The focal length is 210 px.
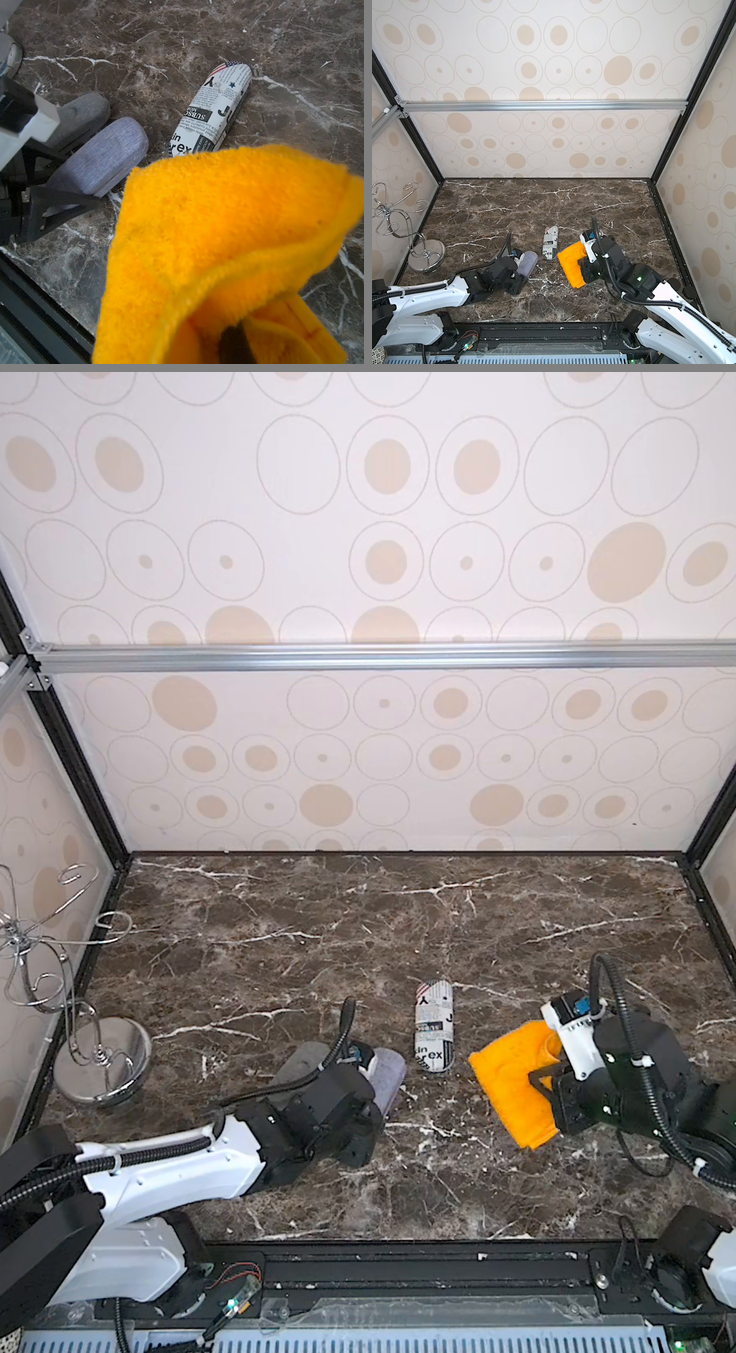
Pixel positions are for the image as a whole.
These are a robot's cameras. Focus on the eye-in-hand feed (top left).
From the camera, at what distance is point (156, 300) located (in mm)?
80

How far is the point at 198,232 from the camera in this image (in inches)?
2.97

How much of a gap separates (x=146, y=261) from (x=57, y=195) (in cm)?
20.3

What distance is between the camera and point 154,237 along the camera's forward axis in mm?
85

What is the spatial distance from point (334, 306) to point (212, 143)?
214 mm

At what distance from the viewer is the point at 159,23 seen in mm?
394

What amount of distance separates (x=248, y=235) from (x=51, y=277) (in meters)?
0.341

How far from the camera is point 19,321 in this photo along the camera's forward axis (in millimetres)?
319

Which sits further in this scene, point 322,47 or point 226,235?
point 322,47

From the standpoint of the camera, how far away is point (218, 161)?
81mm

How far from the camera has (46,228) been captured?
26.5 cm

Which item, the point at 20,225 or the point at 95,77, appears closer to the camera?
the point at 20,225

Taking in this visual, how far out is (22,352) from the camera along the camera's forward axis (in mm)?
300

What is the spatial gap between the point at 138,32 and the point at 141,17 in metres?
0.033

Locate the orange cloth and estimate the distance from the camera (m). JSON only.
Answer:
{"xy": [229, 228], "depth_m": 0.072}

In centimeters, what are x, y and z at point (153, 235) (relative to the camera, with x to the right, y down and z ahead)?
(-1.1, 2.0, 8.6)

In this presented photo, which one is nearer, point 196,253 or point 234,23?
point 196,253

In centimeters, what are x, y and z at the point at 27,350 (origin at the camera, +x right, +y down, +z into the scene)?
(-19.9, 20.4, 30.0)
